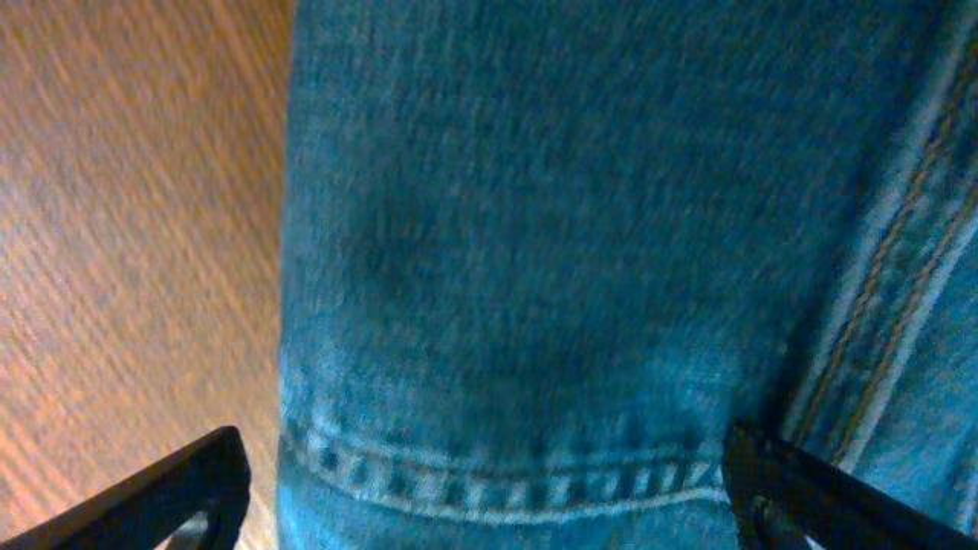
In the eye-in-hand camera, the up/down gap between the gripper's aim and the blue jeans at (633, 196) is five centimetres up.
